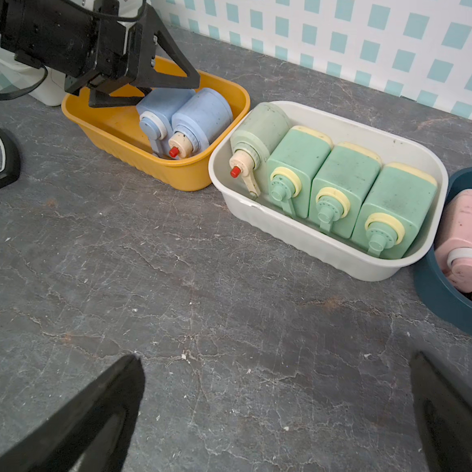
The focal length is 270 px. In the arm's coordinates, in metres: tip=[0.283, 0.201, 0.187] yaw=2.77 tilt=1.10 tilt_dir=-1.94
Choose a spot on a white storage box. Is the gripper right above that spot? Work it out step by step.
White storage box: at (334, 251)
Spot straight below the gripper: (276, 413)
Error right in the image: about 0.056 m
Error up in the image: about 0.121 m
Image right, in the arm's axes = (cos(yaw), sin(yaw)) = (cos(2.77), sin(2.77)) = (-0.932, 0.363)
Image up, in the arm's axes = (-sin(yaw), cos(yaw)) = (-0.363, -0.932)
Move = error right * image right + error up * image up = 0.056 * (-0.932, 0.363) + 0.121 * (-0.363, -0.932) = (-0.096, -0.092) m
Goal = tip + move = (0.283, 0.201) + (-0.096, -0.092) = (0.187, 0.109) m
Distance to move = sqrt((-0.096)^2 + (-0.092)^2) = 0.133 m
Lined up (within 0.02 m)? 0.133 >= 0.02, so no
